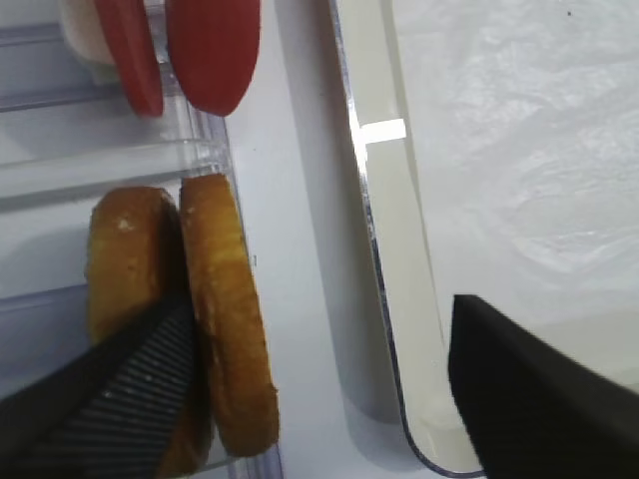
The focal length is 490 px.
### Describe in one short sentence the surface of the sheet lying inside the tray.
It is white with slight creases.

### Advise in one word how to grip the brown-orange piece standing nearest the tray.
Gently

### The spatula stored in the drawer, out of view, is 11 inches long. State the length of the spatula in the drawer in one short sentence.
The spatula is 11 inches long.

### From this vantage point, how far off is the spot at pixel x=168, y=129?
22.4cm

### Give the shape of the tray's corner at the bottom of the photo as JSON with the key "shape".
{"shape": "rounded"}

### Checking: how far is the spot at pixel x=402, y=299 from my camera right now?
23.6cm

